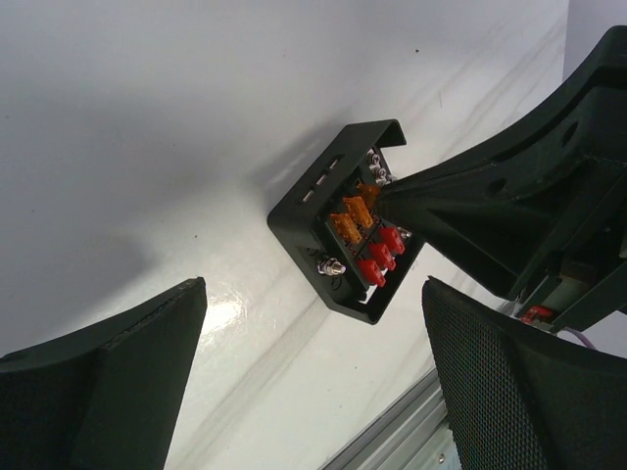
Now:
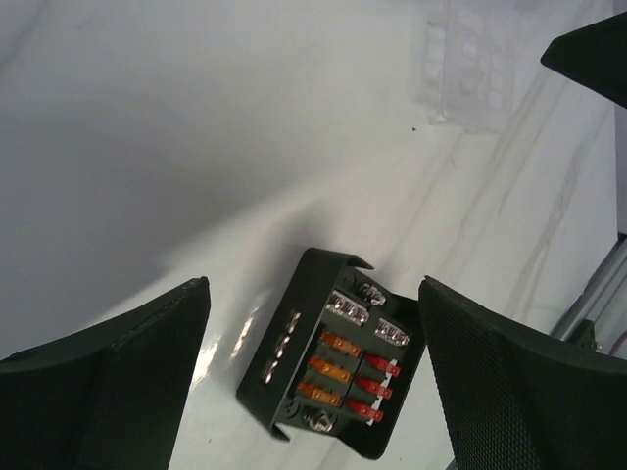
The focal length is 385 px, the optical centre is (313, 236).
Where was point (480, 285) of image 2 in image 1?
hidden
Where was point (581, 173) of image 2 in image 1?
hidden
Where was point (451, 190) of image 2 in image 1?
[435, 124]
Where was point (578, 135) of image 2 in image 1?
hidden
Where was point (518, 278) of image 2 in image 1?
hidden
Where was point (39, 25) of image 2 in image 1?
out of view
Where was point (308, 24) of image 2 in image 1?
out of view
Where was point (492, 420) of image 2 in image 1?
on the gripper
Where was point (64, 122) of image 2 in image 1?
out of view
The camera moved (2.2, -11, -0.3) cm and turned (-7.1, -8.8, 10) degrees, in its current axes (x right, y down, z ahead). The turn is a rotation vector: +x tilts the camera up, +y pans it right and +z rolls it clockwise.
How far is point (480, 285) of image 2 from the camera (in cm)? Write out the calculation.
In image 1: hidden, so can't triangulate
Depth by eye ≈ 31.5 cm
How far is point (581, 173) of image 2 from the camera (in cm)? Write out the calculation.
In image 1: hidden, so can't triangulate
Depth by eye ≈ 42.6 cm
